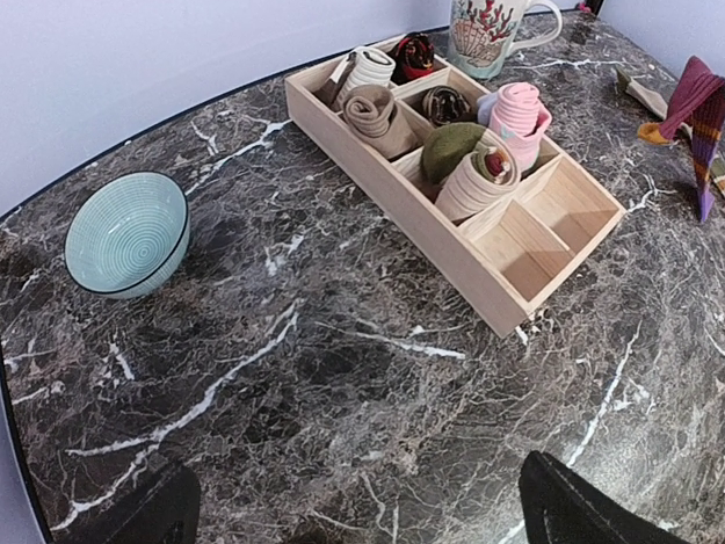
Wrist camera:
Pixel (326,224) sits 342 mm from the camera.
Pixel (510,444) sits 261 mm from the camera.
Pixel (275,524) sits 230 mm from the camera.
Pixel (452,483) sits 248 mm from the camera.
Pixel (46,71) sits 285 mm from the camera.
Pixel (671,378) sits 284 mm from the camera.
